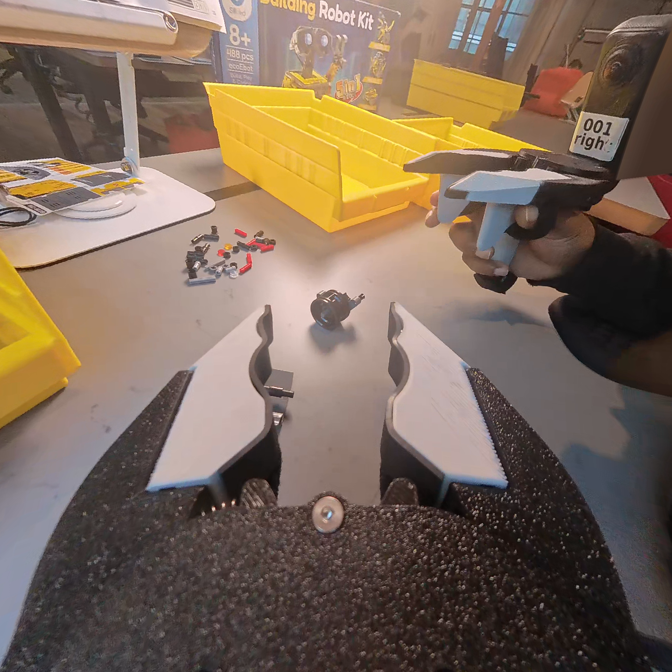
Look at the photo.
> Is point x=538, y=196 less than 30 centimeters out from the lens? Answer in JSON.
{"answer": true}
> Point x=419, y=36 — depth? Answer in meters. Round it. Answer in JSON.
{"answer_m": 0.70}
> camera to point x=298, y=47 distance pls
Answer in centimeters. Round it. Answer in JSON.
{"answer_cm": 47}
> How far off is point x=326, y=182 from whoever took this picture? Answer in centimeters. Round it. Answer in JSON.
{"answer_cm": 33}
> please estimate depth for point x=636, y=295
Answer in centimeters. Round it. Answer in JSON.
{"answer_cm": 27}
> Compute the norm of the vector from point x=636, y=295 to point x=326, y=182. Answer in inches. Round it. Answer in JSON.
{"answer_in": 13}
